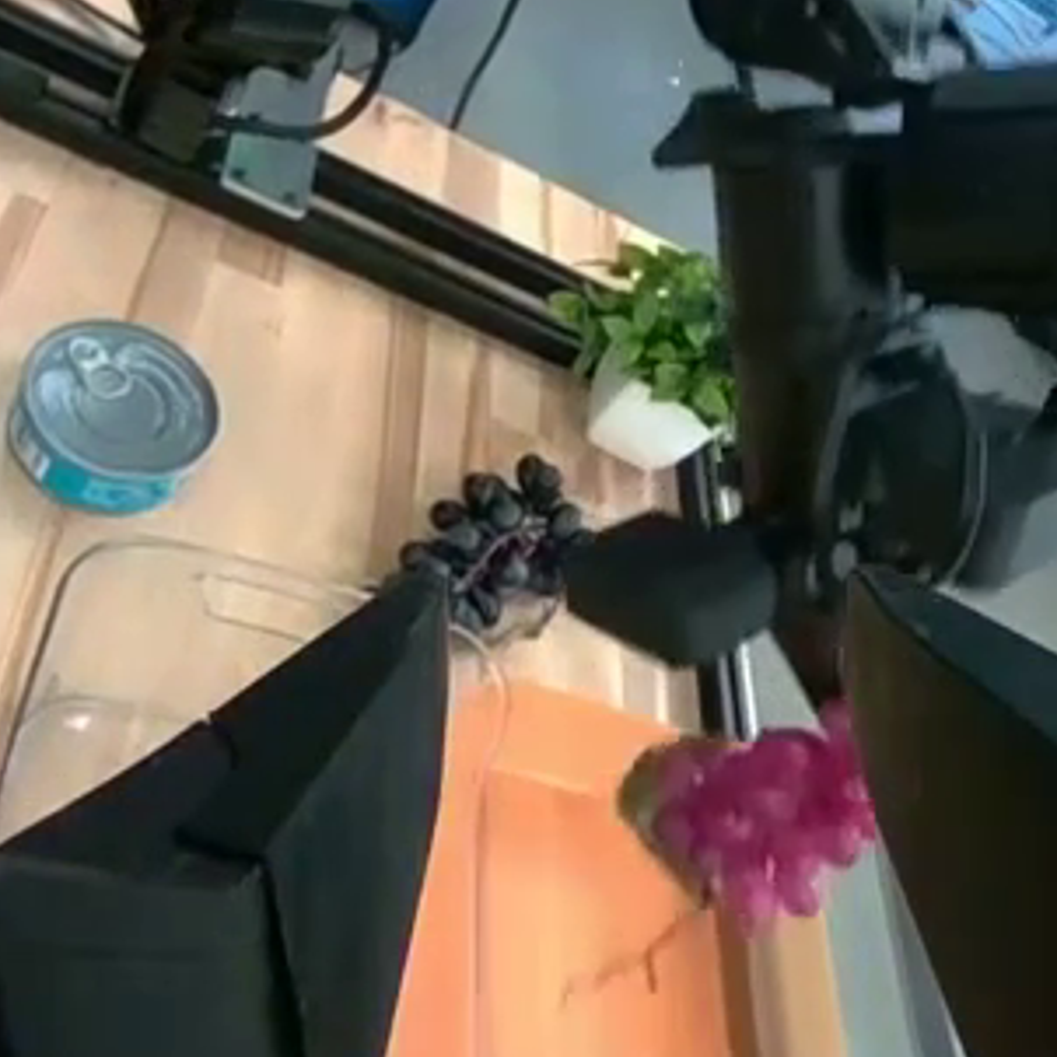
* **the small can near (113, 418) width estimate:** 8 centimetres
